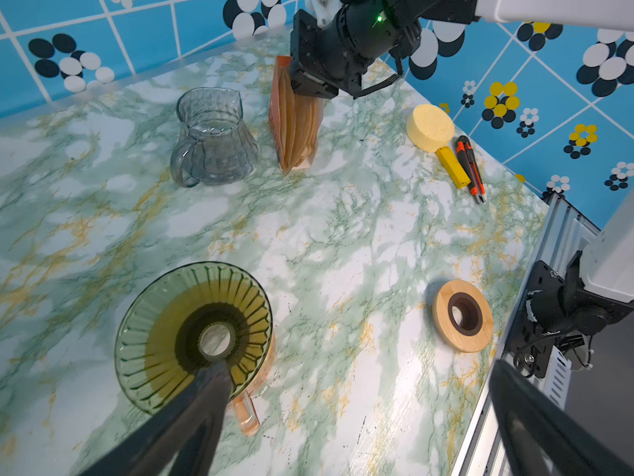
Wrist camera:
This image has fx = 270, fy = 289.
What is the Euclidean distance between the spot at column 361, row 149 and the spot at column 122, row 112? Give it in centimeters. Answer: Roughly 38.6 cm.
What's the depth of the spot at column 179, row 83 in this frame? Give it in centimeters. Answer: Roughly 48.8 cm.
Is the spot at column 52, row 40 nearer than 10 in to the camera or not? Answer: No.
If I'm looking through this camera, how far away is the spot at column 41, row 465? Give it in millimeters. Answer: Roughly 296 mm.
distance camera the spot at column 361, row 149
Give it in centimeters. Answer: Roughly 50.4 cm.
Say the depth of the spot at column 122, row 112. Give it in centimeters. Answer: Roughly 44.8 cm.
